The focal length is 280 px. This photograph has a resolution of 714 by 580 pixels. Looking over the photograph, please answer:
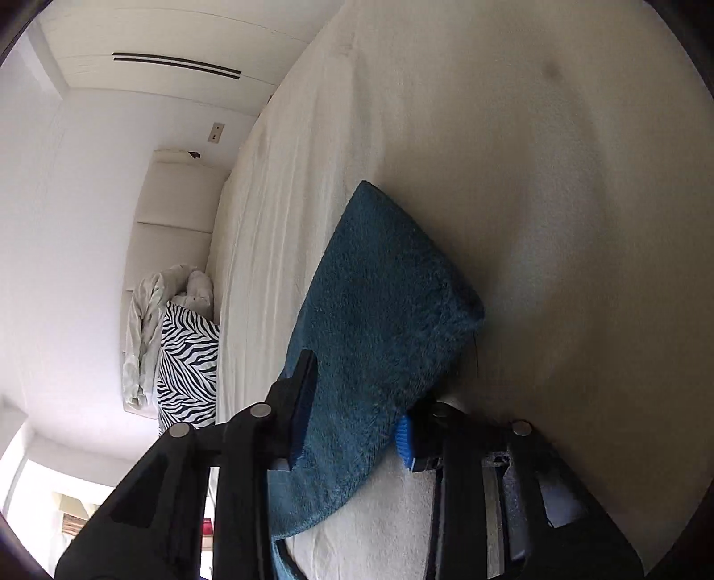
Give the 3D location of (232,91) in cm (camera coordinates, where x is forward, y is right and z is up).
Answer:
(147.9, -83.7, 141.9)

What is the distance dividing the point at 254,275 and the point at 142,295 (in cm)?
80.8

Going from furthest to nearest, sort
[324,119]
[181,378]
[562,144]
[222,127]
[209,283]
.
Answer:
[222,127], [209,283], [181,378], [324,119], [562,144]

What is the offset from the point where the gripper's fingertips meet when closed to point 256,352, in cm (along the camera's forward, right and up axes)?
(19.1, -11.5, -4.2)

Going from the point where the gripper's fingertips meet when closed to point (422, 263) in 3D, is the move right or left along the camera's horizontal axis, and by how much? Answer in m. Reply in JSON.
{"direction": "right", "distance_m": 0.025}

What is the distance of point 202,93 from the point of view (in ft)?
4.74

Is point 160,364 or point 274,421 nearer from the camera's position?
point 274,421

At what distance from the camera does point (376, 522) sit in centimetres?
11.2

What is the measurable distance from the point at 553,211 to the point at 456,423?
7.6cm

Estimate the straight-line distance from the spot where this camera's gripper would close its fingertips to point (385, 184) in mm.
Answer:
103

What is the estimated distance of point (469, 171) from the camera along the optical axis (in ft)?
0.35

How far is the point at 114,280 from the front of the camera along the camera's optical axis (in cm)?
143.3

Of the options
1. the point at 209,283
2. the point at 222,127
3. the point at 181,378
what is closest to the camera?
the point at 181,378

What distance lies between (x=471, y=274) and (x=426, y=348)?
3.6 centimetres

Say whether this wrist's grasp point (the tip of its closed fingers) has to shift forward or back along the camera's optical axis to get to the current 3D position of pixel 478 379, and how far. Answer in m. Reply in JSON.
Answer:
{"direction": "back", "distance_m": 0.041}

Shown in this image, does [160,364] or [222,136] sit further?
[222,136]

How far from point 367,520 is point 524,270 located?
0.15m

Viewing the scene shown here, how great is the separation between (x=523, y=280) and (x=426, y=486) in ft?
0.31

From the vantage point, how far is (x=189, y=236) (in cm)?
161.4

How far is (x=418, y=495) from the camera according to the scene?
0.10 metres

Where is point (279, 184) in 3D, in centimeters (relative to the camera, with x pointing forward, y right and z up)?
(33.7, -9.2, 13.7)

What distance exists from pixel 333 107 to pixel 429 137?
145mm

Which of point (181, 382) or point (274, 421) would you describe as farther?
point (181, 382)

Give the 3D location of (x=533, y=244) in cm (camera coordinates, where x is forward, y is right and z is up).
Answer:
(8.0, 6.4, 1.5)

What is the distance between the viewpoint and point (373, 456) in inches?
4.19

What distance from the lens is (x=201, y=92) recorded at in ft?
4.72

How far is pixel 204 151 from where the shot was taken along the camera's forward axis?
1.70 metres
